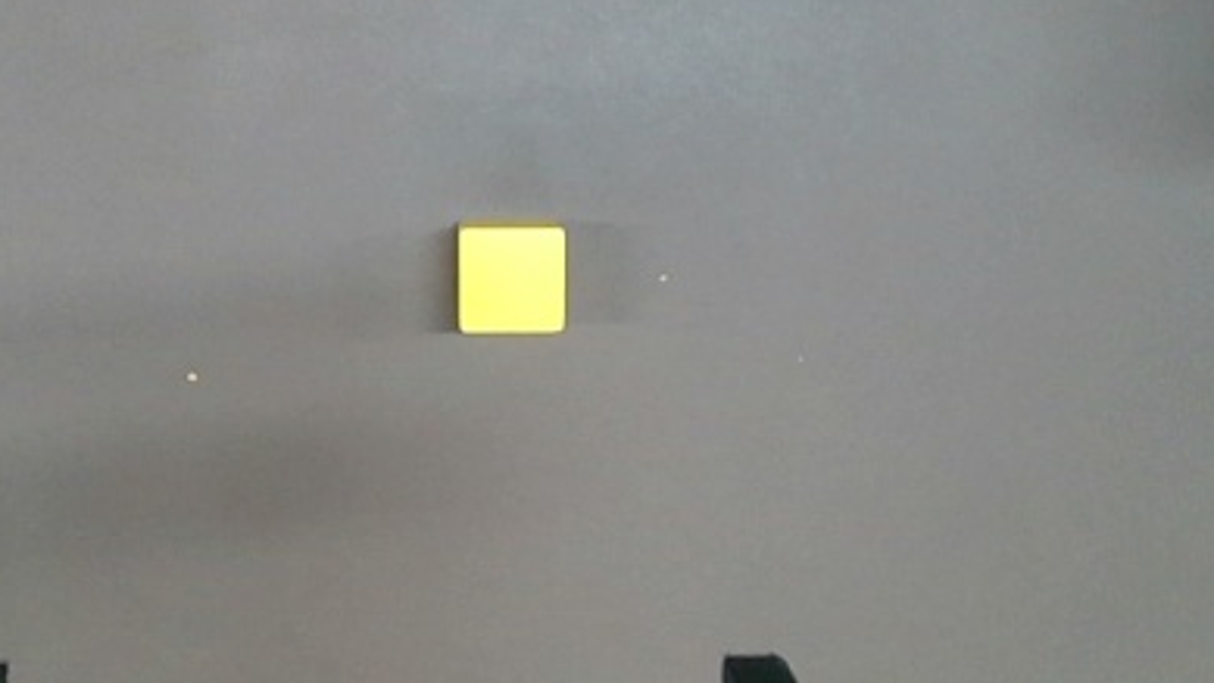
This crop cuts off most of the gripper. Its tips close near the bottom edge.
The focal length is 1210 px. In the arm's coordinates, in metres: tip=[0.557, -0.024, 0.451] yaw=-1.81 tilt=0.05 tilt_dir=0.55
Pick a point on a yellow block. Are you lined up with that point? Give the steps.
Yellow block: pixel (513, 276)
Where the gripper would land: (449, 286)
Offset right in the image ≈ 0.031 m
Offset up in the image ≈ 0.009 m
Image right, in the arm's axes = (cos(yaw), sin(yaw)) = (cos(-1.81), sin(-1.81)) = (-0.237, -0.972)
Image up, in the arm's axes = (-sin(yaw), cos(yaw)) = (0.972, -0.237)
Move = offset right · image right + offset up · image up = 0.031 · (-0.237, -0.972) + 0.009 · (0.972, -0.237) = (0.001, -0.032) m
New position = tip + move = (0.557, -0.024) + (0.001, -0.032) = (0.558, -0.056) m
Length of the move = √(0.001² + (-0.032)²) = 0.032 m
Lined up (within 0.02 m)? 0.032 ≥ 0.02, so no
